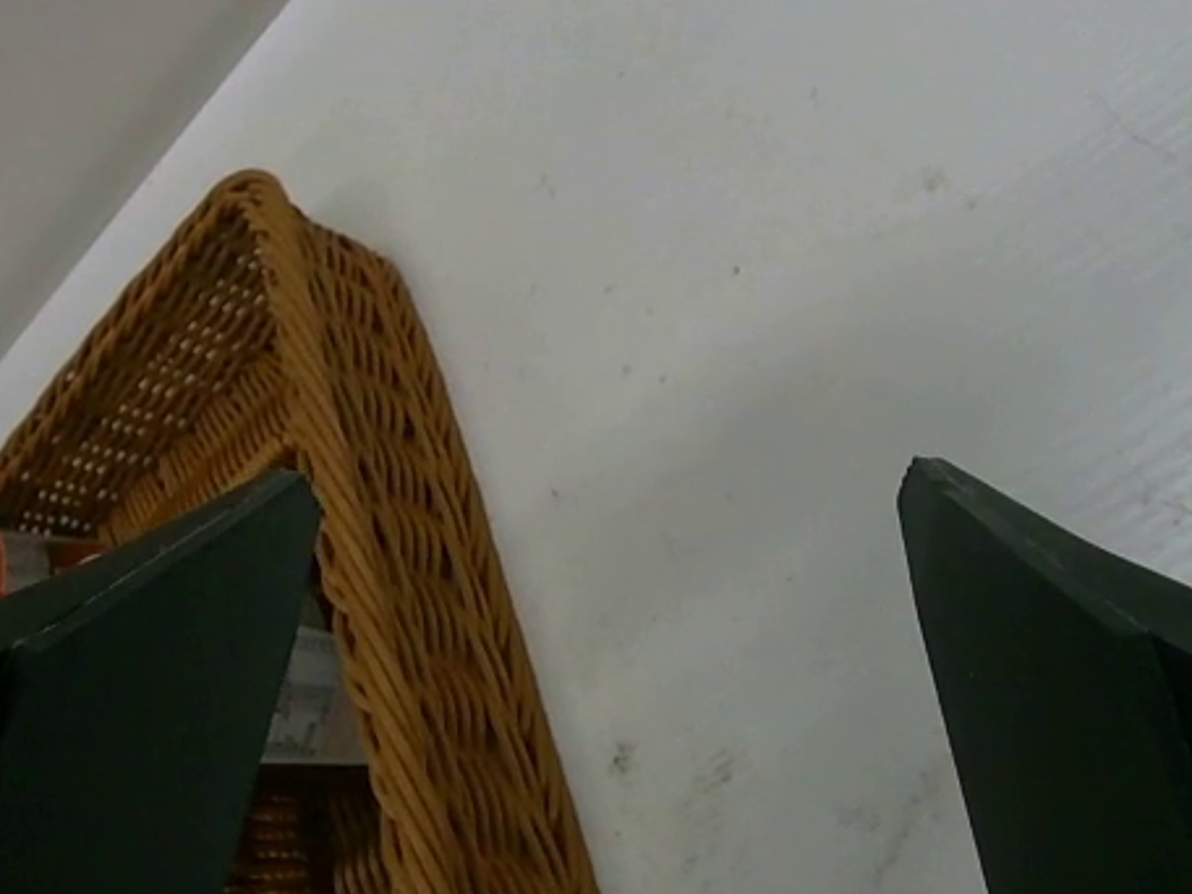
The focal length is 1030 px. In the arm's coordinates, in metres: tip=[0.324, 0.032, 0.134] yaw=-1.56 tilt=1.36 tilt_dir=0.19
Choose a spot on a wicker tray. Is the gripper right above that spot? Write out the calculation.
Wicker tray: pixel (445, 887)
Where the gripper would land: (950, 596)
Gap right in the image: about -0.099 m
Gap up in the image: about -0.058 m
Image right, in the arm's axes = (cos(yaw), sin(yaw)) = (cos(-1.56), sin(-1.56)) = (0.011, -1.000)
Image up, in the arm's axes = (-sin(yaw), cos(yaw)) = (1.000, 0.011)
Move = gap right * image right + gap up * image up = -0.099 * (0.011, -1.000) + (-0.058) * (1.000, 0.011) = (-0.059, 0.098) m
New position = tip + move = (0.324, 0.032) + (-0.059, 0.098) = (0.265, 0.130) m
Length of the move = sqrt((-0.059)^2 + 0.098^2) = 0.114 m
Lined up (within 0.02 m)? 0.114 >= 0.02, so no
